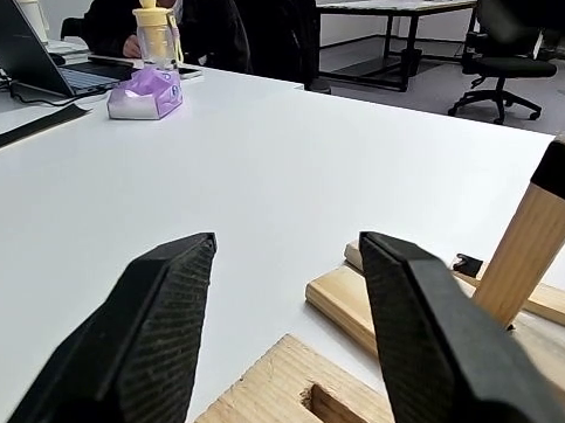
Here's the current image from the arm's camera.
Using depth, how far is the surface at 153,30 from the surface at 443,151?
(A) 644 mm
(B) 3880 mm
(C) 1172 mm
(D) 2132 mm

(A)

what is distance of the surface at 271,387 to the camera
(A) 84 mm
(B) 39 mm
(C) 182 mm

(C)

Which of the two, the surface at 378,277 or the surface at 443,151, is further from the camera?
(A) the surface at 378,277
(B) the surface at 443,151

(B)

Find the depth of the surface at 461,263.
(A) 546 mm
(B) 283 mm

(B)

